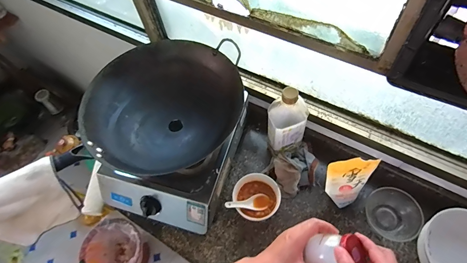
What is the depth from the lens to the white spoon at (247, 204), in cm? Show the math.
Edge pixels: (225, 207), (269, 201)
True size across the view ~ 11.1 cm
Size in pixels = sqrt((269 - 225)**2 + (207 - 201)**2) = 44 px
Focal length ~ 290 px
Depth = focal length * true size / size in pixels = 290 * 11.1 / 44 = 73.2 cm
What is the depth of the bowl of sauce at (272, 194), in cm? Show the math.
Edge pixels: (231, 197), (281, 197)
True size across the view ~ 12.6 cm
Size in pixels = 281 - 231 = 50 px
Depth = focal length * true size / size in pixels = 290 * 12.6 / 50 = 73.1 cm
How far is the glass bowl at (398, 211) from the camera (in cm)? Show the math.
Edge pixels: (365, 215), (423, 215)
True size across the view ~ 14.0 cm
Size in pixels = 423 - 365 = 58 px
Depth = focal length * true size / size in pixels = 290 * 14.0 / 58 = 70.0 cm
